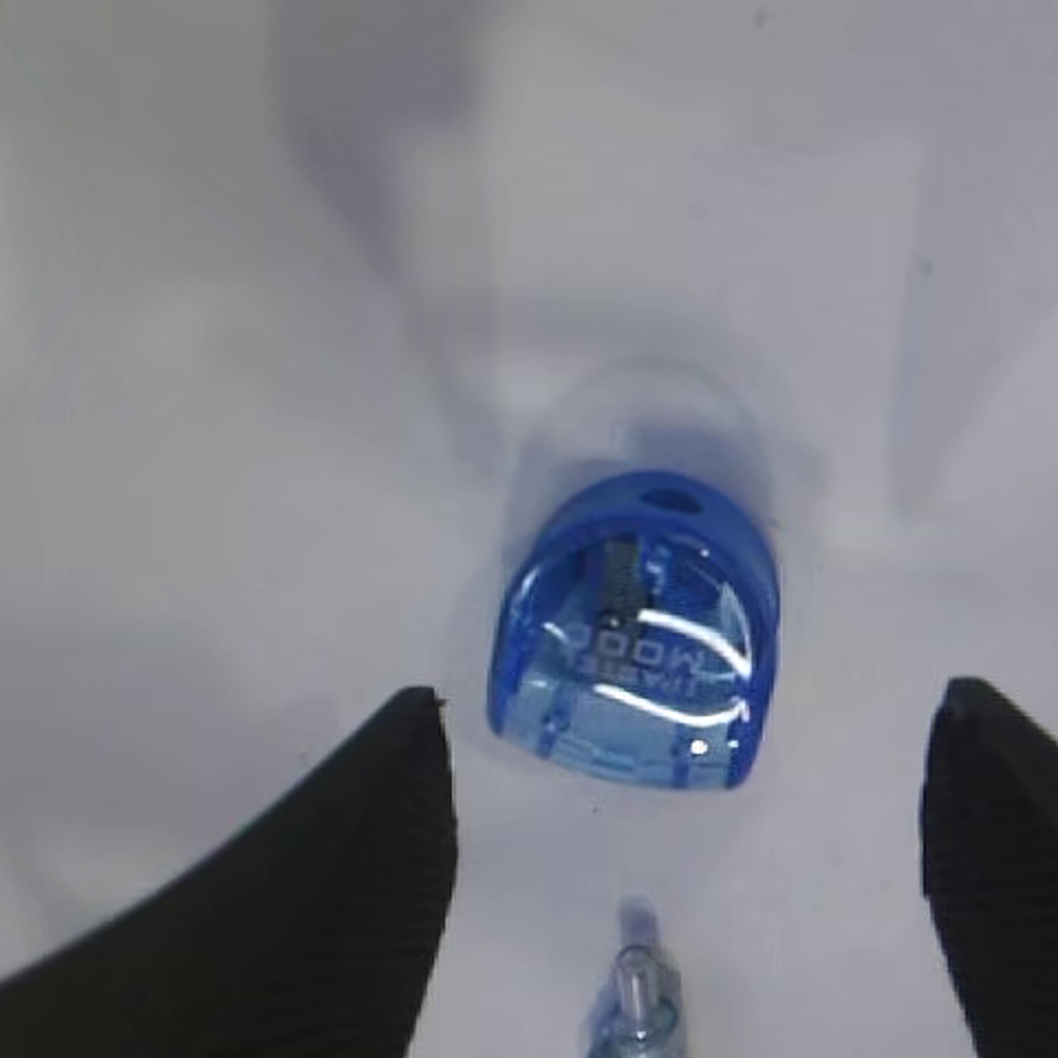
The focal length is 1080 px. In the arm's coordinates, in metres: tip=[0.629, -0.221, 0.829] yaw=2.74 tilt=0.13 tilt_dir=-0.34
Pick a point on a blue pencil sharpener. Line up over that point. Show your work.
Blue pencil sharpener: pixel (635, 633)
Where the gripper would land: (691, 642)
Gap right in the image: about -0.007 m
Gap up in the image: about 0.000 m
Image right, in the arm's axes = (cos(yaw), sin(yaw)) = (cos(2.74), sin(2.74)) = (-0.920, 0.391)
Image up, in the arm's axes = (-sin(yaw), cos(yaw)) = (-0.391, -0.920)
Move = gap right * image right + gap up * image up = -0.007 * (-0.920, 0.391) + 0.000 * (-0.391, -0.920) = (0.006, -0.003) m
Target = tip + move = (0.629, -0.221) + (0.006, -0.003) = (0.635, -0.224) m
Length of the move = sqrt(0.006^2 + (-0.003)^2) = 0.007 m
Lined up before moving (within 0.02 m)? 0.007 < 0.02, so yes
